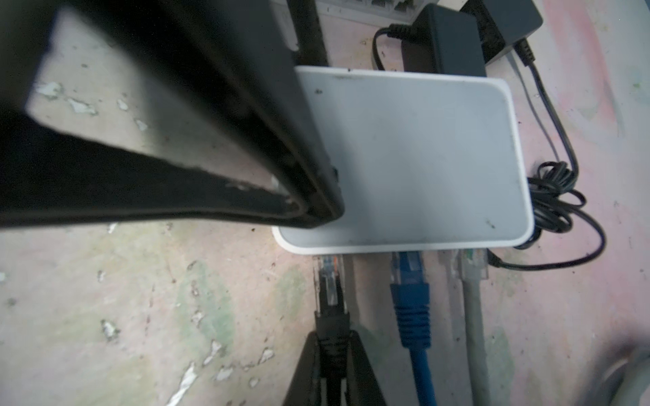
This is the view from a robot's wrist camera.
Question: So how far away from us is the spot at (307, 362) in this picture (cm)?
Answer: About 7.6 centimeters.

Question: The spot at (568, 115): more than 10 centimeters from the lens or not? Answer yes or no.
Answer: yes

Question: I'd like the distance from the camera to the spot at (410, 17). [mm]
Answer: It's 137 millimeters away.

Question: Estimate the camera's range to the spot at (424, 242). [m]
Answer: Around 0.088 meters.

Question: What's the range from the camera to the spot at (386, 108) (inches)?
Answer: It's roughly 3.8 inches from the lens.

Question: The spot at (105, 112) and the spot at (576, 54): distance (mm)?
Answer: About 346 millimeters.

